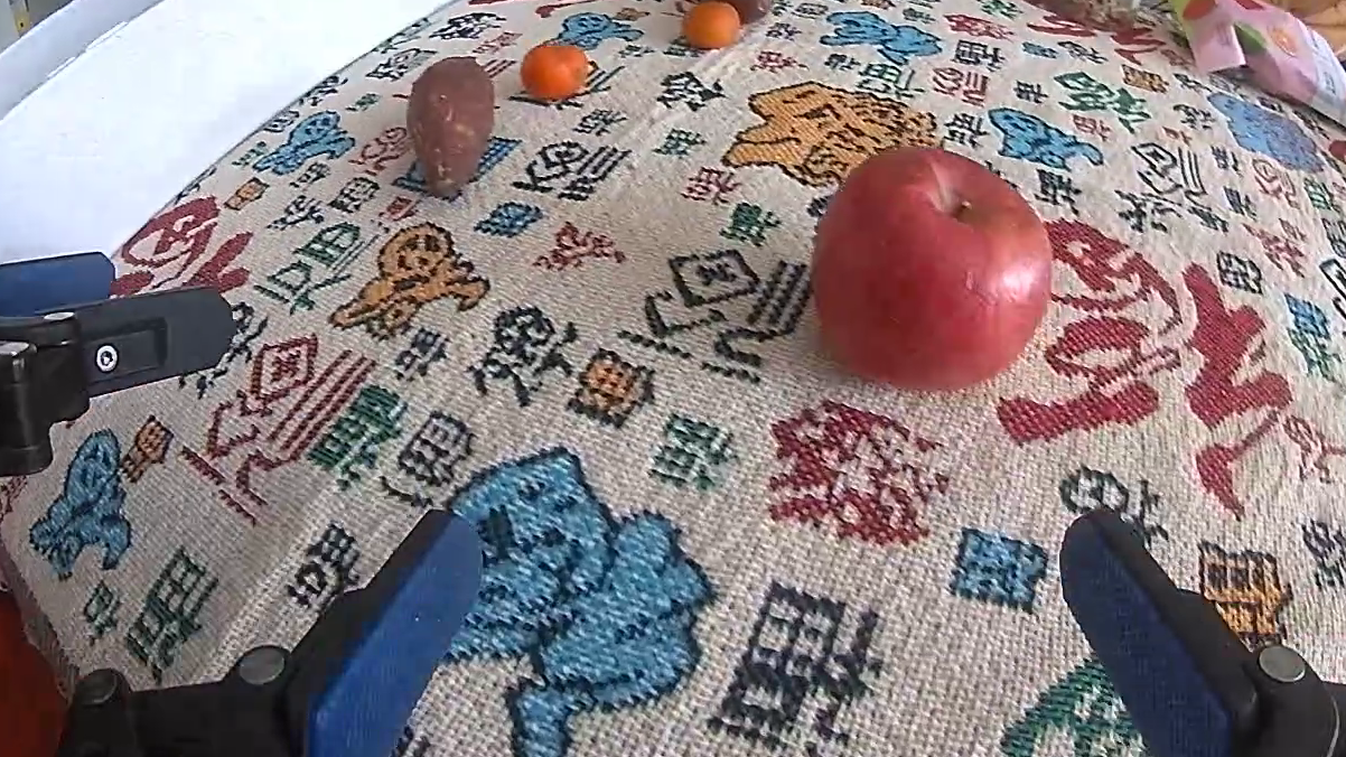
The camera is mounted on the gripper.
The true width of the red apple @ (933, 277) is 6.2 cm.
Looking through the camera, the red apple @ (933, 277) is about 15.8 cm away.
